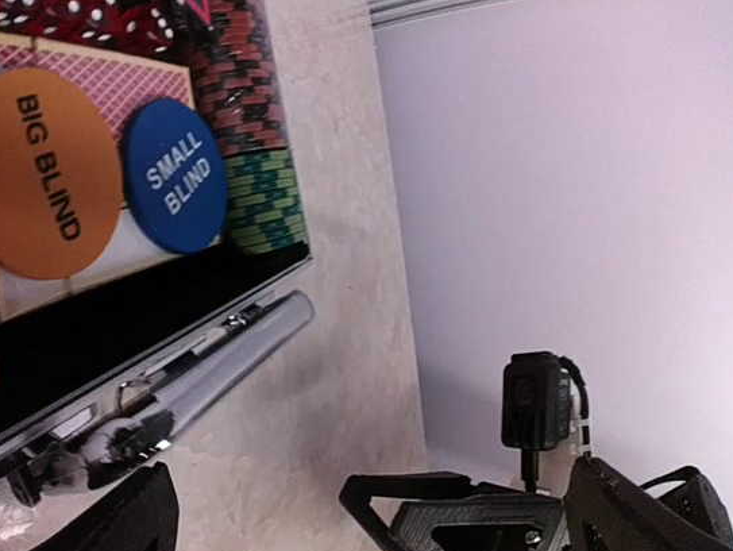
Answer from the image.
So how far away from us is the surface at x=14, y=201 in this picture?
3 inches.

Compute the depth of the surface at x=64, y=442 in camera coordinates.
3 inches.

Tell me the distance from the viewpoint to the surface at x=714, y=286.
19 inches.

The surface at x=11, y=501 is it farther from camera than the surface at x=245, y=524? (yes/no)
No.

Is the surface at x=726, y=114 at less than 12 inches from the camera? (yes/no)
No.

